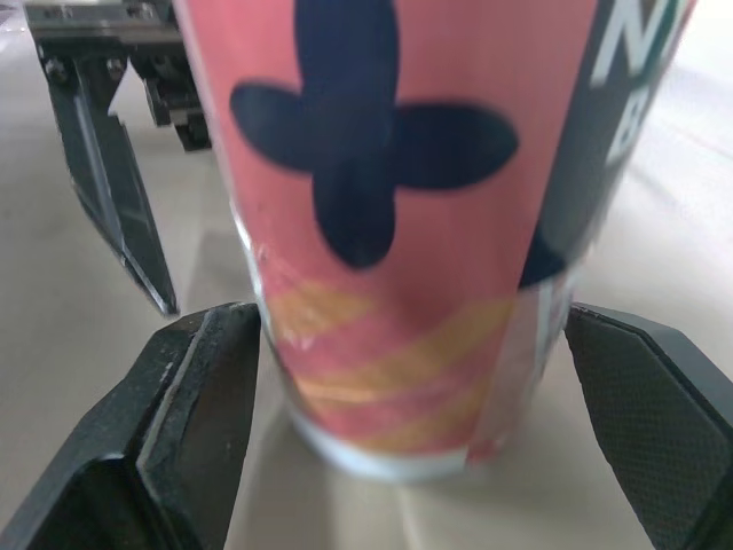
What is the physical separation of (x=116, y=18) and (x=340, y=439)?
0.406ft

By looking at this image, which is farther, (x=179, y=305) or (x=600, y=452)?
(x=179, y=305)

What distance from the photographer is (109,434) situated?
56mm

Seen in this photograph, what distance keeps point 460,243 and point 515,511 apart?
0.176 feet

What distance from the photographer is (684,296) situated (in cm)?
12.0

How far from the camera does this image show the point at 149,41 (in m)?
0.126

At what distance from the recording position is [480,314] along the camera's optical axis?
0.213 ft

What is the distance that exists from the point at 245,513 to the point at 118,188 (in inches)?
3.32

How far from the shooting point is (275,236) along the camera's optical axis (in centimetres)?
6.4

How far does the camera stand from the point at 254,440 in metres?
0.095

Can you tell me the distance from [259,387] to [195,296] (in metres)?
0.038

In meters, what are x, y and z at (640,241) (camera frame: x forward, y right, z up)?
(0.139, 0.084, 0.010)

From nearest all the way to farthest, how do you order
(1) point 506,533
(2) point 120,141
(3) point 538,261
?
(3) point 538,261 < (1) point 506,533 < (2) point 120,141

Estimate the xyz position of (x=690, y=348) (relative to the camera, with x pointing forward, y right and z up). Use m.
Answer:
(0.069, 0.050, -0.012)

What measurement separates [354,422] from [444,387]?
20 mm

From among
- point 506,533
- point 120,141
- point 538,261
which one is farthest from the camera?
point 120,141

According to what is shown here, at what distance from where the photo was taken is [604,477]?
0.268 ft

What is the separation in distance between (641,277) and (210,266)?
12.6 cm

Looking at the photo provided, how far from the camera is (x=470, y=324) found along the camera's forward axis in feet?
0.215

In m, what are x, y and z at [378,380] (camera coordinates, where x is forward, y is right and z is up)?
(0.073, 0.001, -0.017)

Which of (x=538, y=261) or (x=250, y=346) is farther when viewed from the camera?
(x=250, y=346)

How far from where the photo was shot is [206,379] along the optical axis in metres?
0.065

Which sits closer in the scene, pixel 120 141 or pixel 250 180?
pixel 250 180
